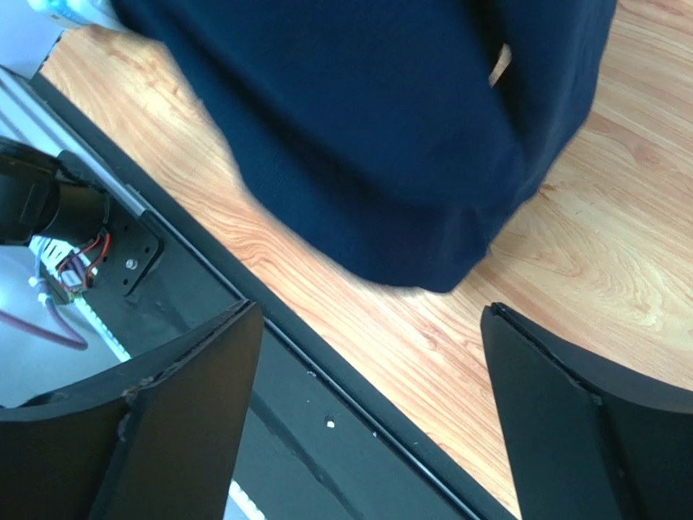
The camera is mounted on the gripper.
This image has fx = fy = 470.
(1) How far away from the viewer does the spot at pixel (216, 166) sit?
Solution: Approximately 0.473 meters.
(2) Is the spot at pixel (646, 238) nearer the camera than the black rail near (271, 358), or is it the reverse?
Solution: The spot at pixel (646, 238).
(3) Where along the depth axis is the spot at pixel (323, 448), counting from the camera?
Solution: Approximately 0.380 meters.
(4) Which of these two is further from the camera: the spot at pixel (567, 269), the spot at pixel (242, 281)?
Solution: The spot at pixel (242, 281).
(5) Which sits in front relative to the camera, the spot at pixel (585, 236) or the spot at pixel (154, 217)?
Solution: The spot at pixel (585, 236).
